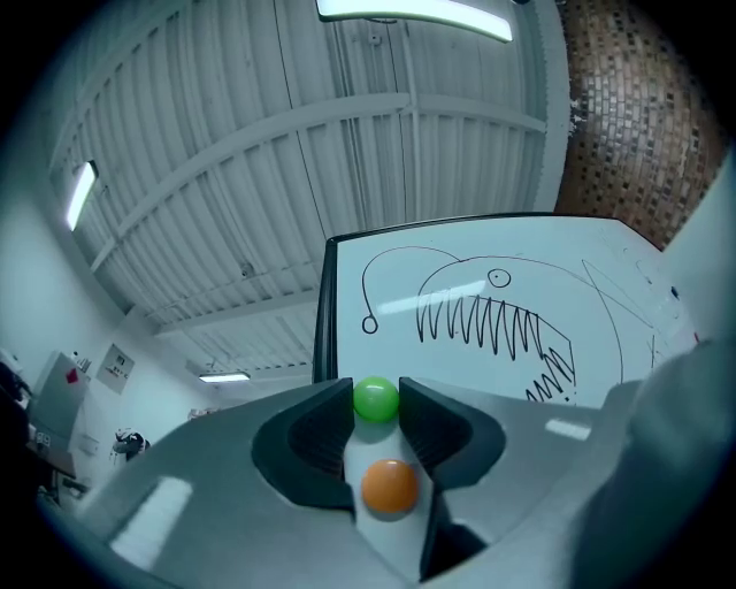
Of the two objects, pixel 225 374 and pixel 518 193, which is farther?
pixel 225 374

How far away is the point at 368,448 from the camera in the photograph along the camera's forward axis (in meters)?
0.095

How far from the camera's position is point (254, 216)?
1.241 m

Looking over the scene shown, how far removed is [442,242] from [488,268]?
3.22 inches

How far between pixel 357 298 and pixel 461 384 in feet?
0.411

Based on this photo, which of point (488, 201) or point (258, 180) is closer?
point (258, 180)

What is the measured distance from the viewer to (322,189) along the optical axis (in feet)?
3.985

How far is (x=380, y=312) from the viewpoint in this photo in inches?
6.40

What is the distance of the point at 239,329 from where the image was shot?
6.706 ft

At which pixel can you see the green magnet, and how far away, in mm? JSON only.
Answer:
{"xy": [376, 398], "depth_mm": 95}

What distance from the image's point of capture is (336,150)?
1041 mm

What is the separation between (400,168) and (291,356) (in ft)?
9.490

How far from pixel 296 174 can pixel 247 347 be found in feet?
8.391

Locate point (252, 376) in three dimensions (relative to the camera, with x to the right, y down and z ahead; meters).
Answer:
(-2.169, 1.543, 2.630)

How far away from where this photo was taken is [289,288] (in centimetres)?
178.8

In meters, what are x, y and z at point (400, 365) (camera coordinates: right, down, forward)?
(0.022, 0.054, 0.122)

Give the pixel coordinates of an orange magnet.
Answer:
(391,487)

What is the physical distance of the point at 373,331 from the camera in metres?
0.148

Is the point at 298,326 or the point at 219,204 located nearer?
the point at 219,204
